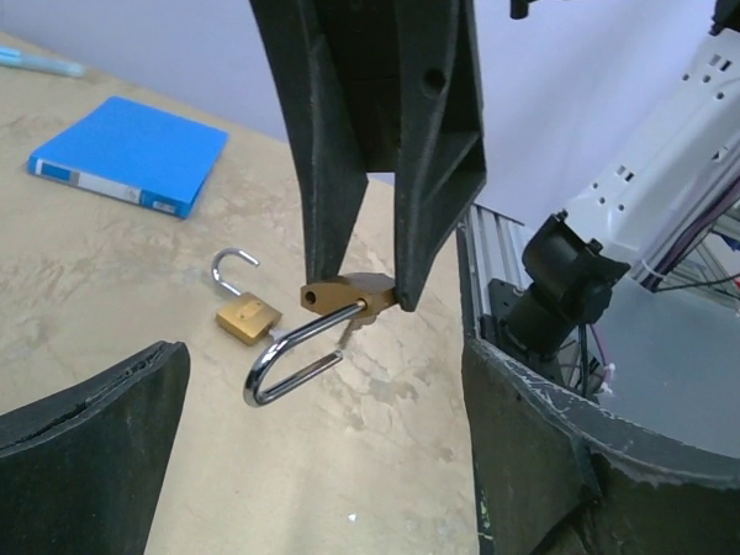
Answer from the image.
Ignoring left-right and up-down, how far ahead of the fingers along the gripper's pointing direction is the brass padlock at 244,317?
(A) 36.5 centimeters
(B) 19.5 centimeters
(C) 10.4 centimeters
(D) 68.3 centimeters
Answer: (B)
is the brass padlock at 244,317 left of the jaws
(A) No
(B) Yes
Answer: (B)
